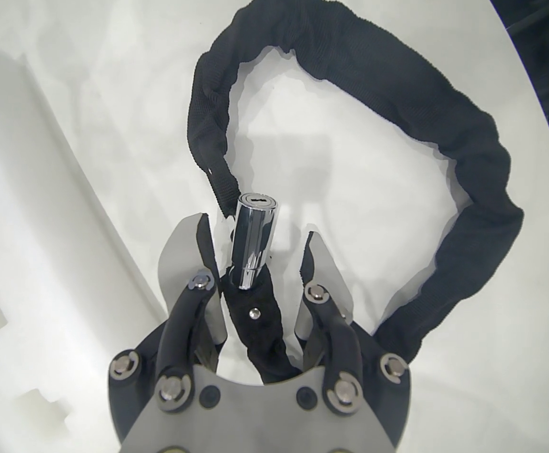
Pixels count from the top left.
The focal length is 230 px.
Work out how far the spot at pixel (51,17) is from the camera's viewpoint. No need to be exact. ~5 in
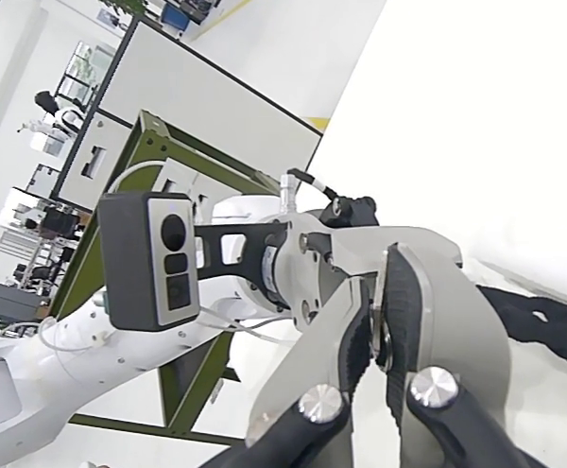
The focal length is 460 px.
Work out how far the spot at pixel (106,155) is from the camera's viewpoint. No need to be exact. ~71 in
